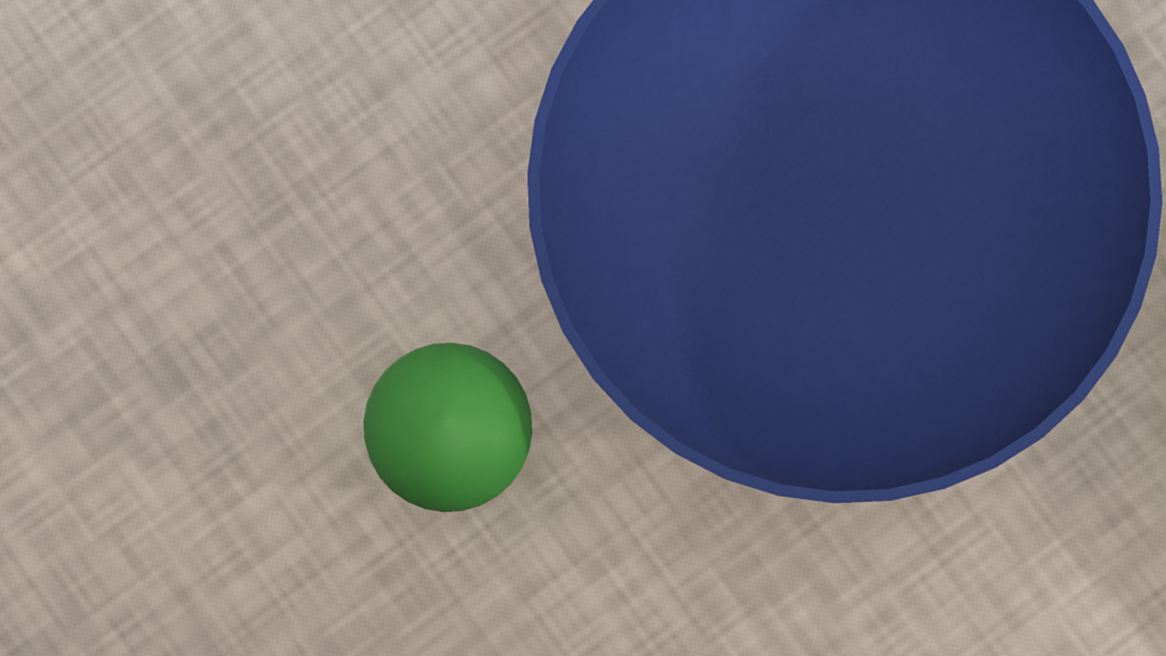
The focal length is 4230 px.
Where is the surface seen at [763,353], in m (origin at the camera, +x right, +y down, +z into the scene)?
(0.047, 0.006, 1.090)

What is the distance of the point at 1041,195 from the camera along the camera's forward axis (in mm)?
1090

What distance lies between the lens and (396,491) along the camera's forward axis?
1063mm

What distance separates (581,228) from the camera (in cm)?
107.6

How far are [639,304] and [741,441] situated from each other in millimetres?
46

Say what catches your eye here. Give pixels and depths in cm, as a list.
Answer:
- bowl [844, 229]: 109.6 cm

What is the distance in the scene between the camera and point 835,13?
1.098m

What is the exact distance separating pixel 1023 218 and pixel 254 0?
8.21 inches

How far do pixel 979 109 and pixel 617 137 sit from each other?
95 millimetres

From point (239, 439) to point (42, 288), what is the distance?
0.065 meters

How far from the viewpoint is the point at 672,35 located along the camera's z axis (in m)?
1.089

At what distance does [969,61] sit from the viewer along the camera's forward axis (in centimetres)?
109.6

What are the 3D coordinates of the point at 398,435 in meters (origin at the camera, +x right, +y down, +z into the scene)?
(-0.046, 0.027, 1.051)

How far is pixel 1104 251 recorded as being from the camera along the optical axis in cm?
107.3

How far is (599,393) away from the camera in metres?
1.092
